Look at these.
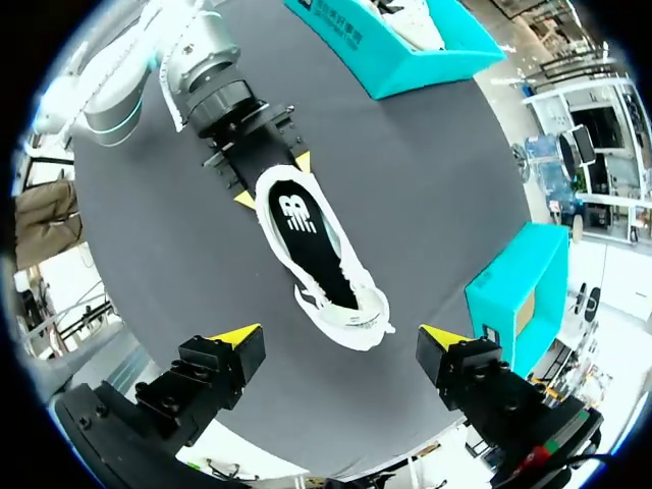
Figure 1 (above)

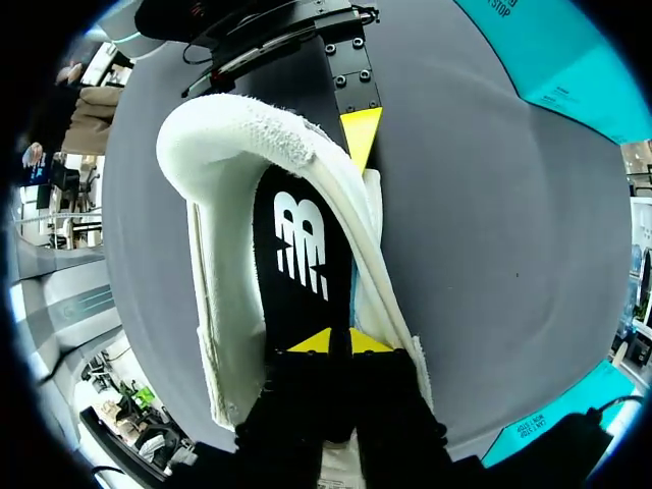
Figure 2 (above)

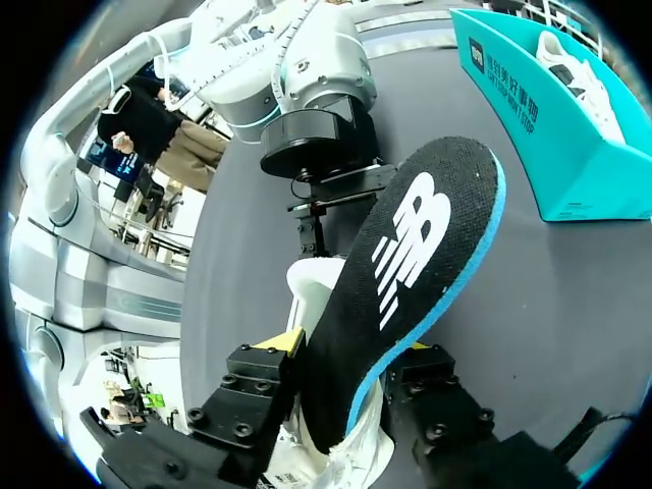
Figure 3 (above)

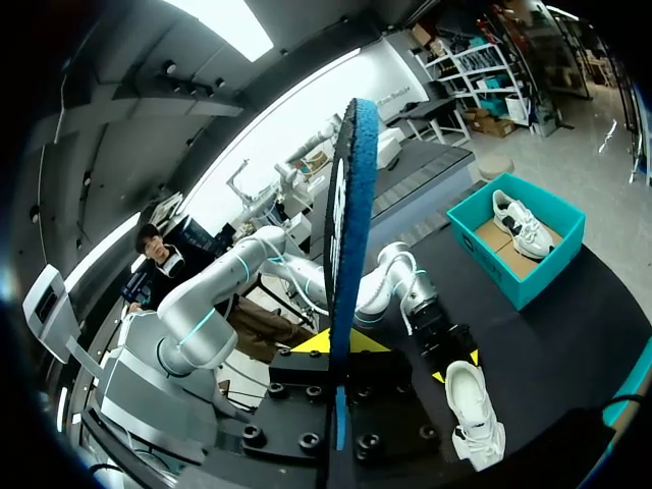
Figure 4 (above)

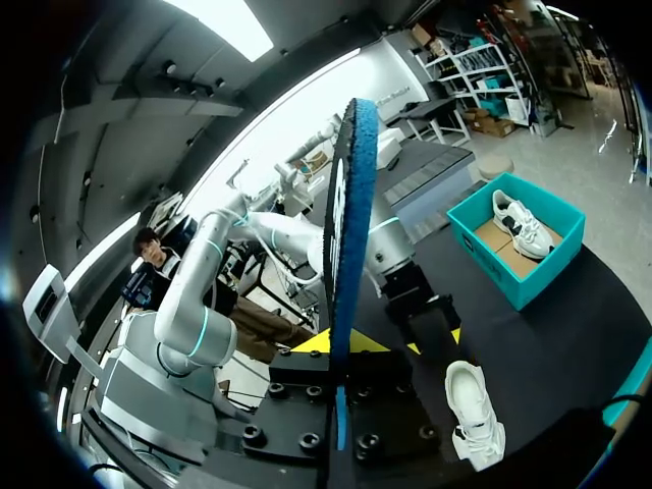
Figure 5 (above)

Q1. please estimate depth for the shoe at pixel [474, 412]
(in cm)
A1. 27.1

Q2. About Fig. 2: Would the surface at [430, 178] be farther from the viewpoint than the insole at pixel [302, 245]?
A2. yes

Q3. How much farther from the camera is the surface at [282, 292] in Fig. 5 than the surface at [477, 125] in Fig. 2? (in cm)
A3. 272.4

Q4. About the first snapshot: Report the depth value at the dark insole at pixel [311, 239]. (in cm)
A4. 27.8

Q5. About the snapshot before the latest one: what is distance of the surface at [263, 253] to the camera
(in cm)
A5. 63.2

